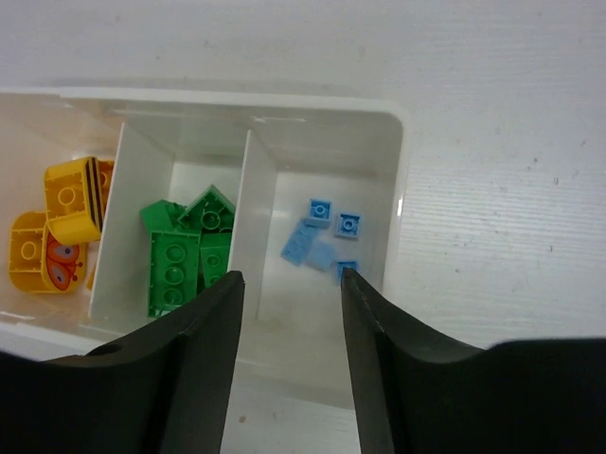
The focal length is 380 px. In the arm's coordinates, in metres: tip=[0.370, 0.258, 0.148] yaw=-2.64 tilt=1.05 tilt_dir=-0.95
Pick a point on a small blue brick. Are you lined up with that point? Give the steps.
Small blue brick: pixel (347, 221)
Spot straight below the gripper: (333, 284)
Gap right in the picture ~ 0.013 m
Gap up in the picture ~ 0.042 m
Picture right, in the arm's axes = (cos(yaw), sin(yaw)) = (cos(-2.64), sin(-2.64)) = (-0.877, -0.481)
Picture up, in the arm's axes = (-sin(yaw), cos(yaw)) = (0.481, -0.877)
Move = gap right * picture right + gap up * picture up = 0.013 * (-0.877, -0.481) + 0.042 * (0.481, -0.877) = (0.009, -0.043) m
Target = tip + move = (0.370, 0.258) + (0.009, -0.043) = (0.379, 0.215) m
Length of the move = sqrt(0.009**2 + (-0.043)**2) = 0.044 m
Lined up (within 0.02 m)? 0.044 >= 0.02, so no
